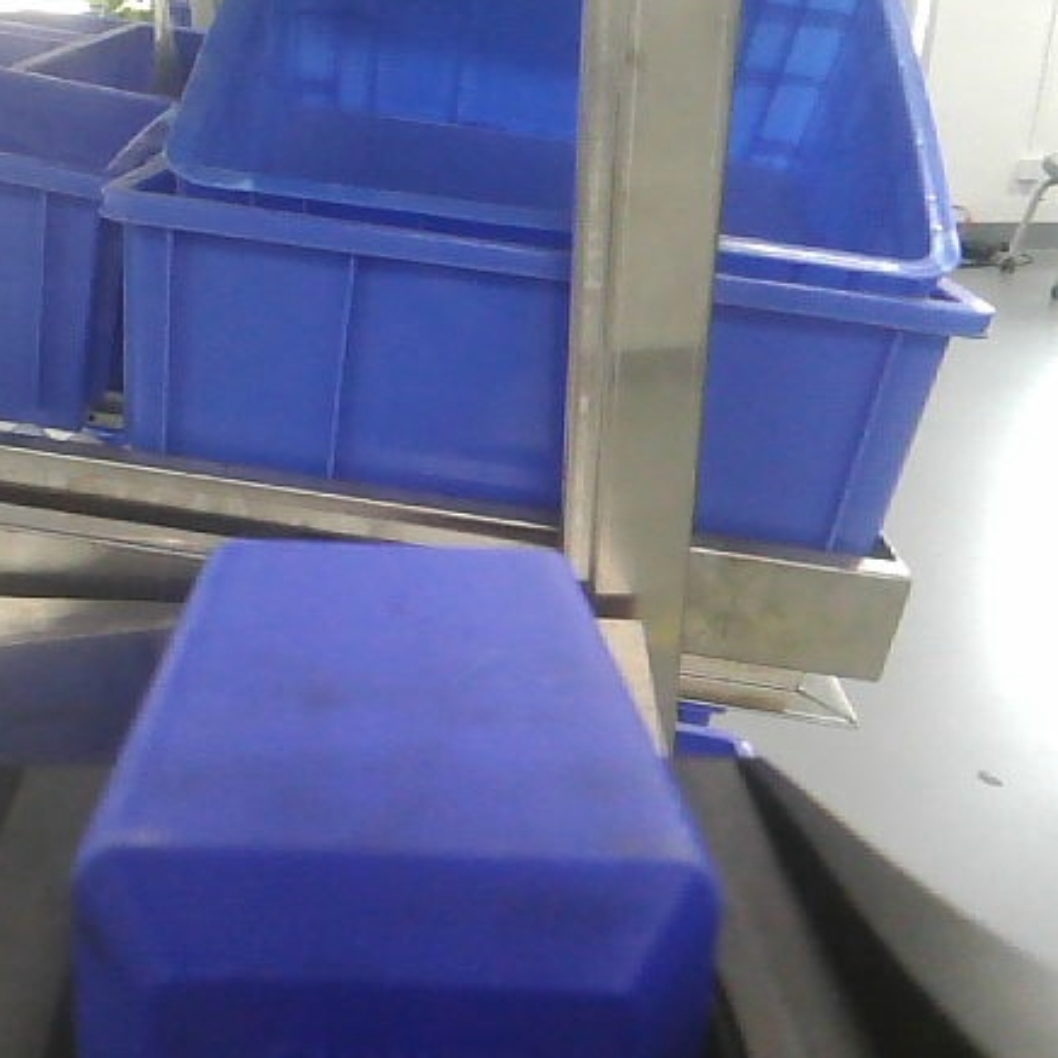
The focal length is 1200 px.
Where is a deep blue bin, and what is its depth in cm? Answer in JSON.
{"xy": [398, 894], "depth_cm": 7.6}
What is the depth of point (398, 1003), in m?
0.074
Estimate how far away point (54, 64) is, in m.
1.016
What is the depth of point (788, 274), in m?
0.625
